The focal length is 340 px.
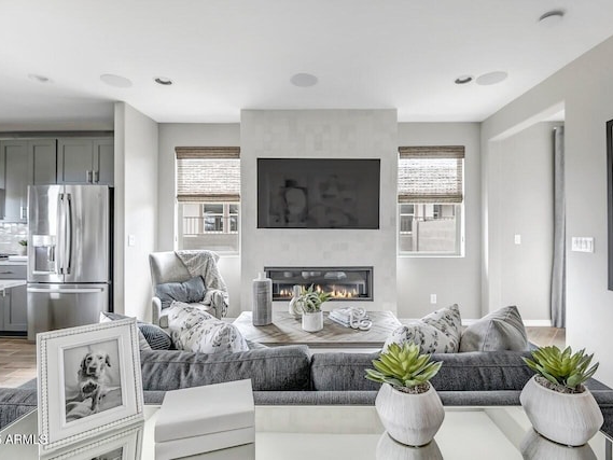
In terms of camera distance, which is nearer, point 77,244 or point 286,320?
point 286,320

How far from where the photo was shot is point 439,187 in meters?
4.59

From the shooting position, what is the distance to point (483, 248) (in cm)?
448

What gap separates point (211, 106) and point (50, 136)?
2238 mm

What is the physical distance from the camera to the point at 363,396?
3.56 ft

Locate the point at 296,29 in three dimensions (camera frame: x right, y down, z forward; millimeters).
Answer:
(-66, -1406, 2417)

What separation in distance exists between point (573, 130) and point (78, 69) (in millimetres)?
4232

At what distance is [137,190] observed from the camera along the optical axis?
162 inches

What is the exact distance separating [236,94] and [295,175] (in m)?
1.11

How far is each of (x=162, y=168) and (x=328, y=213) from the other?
7.77ft

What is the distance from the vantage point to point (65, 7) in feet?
7.14

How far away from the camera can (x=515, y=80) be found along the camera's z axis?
321cm

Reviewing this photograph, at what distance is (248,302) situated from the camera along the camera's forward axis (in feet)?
13.7

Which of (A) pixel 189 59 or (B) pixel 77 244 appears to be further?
(B) pixel 77 244

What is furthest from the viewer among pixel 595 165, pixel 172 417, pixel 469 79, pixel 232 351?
pixel 469 79

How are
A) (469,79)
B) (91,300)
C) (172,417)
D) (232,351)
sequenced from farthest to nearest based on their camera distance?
(91,300)
(469,79)
(232,351)
(172,417)

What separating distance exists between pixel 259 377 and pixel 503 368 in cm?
86

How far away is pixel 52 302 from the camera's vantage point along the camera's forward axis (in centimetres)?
384

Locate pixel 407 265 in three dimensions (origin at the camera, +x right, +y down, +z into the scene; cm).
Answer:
(136, 48, 458)

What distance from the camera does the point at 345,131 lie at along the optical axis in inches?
163

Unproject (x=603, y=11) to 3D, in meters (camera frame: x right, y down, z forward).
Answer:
(1.89, -1.39, 2.13)

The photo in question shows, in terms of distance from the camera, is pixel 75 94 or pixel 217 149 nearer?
pixel 75 94

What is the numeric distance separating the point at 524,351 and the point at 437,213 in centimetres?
353
